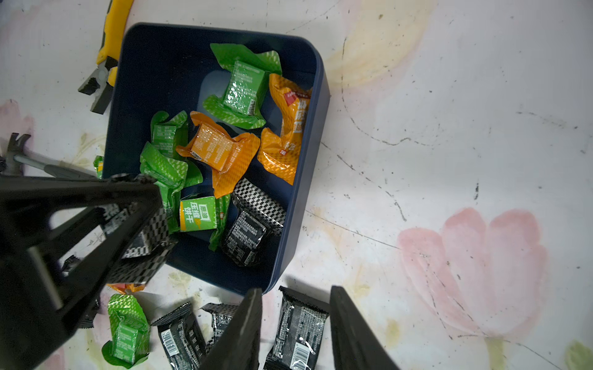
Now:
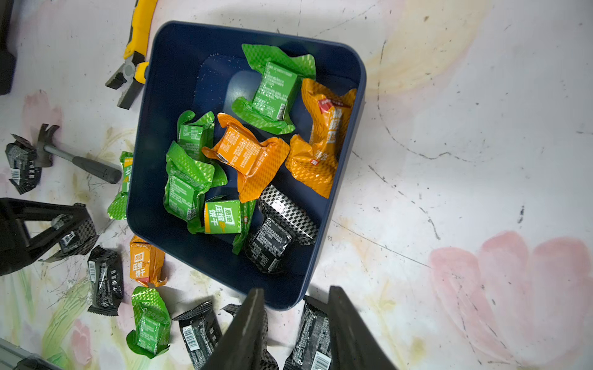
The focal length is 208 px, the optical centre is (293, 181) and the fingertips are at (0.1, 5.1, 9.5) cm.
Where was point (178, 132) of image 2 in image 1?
[151, 133]
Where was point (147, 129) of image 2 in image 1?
[119, 131]
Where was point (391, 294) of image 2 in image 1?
[365, 279]
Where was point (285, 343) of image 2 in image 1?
[266, 338]
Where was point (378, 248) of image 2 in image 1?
[350, 234]
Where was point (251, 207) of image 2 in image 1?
[227, 203]
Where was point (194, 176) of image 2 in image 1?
[168, 175]
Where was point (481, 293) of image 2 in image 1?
[447, 270]
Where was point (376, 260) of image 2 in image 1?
[349, 246]
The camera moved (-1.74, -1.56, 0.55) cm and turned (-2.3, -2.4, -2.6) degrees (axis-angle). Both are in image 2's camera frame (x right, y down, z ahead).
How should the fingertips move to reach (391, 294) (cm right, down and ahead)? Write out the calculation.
Same point in image 1: (365, 279)
Lens distortion: small
With the camera's turn undone = (365, 279) rotated by (2.3, 2.4, 2.6) degrees = (369, 274)
Parallax in x = 369 - 391 = -22 px
Pixels from centre = 369 - 293 = 76 px
Depth = (focal length * move right - pixels from centre * move ahead) / parallax = (208 * (-1.74) - 76 * 0.55) / (-22) = (-361.92 - 41.8) / (-22) = -403.72 / (-22) = 18.4 cm
Right of the camera ~ 8.7 cm
Down from the camera ~ 9.4 cm
Offset = (right, down, depth) - fingertips = (8.7, 9.4, 18.4) - (0.1, 5.1, 9.5) = (8.6, 4.3, 8.9) cm
Between the fingers? no
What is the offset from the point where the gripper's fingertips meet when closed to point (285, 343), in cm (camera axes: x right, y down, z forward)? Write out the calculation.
Same point in image 1: (266, 338)
Lens distortion: small, but non-square pixels can throw off triangulation
Depth by eye ~ 22.3 cm
Right of the camera ~ -0.8 cm
Down from the camera ~ 16.2 cm
Offset = (right, down, depth) - fingertips = (-0.8, 16.2, 22.3) - (0.1, 5.1, 9.5) = (-0.9, 11.1, 12.8) cm
Between the fingers? no
